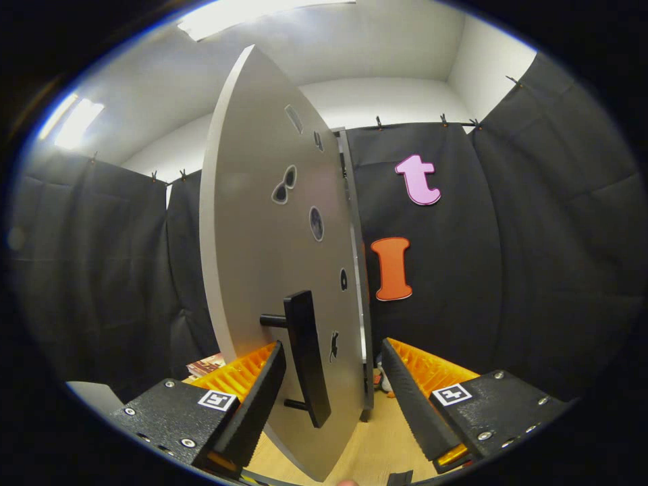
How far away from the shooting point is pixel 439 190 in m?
0.835

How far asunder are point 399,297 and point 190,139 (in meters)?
2.013

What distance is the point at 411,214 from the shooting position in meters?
0.866

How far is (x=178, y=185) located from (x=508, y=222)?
1.850 m

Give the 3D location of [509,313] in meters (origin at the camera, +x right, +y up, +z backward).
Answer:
(0.794, -0.337, -0.649)

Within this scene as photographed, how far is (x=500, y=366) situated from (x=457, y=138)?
1.273 meters

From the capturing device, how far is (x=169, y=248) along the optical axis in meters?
1.104

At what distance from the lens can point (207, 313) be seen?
40.56 inches

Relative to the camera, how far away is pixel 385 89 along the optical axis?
114.8 centimetres

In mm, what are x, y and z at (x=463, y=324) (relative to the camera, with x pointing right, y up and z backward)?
(592, -393, -747)

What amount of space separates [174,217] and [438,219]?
143.9cm

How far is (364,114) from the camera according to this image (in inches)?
45.02

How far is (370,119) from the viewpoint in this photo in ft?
3.703

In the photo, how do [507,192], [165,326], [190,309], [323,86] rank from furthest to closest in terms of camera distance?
[323,86] > [190,309] > [165,326] > [507,192]

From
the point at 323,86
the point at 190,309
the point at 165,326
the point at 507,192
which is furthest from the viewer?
the point at 323,86

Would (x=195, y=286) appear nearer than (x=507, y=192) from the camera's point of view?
No

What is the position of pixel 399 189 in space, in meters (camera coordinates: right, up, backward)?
(0.323, 0.267, -0.886)

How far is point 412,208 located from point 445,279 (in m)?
0.362

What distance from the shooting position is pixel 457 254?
792mm

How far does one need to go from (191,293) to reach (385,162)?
1.273 m

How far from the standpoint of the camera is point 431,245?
2.728 feet

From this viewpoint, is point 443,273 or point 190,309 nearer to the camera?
point 443,273
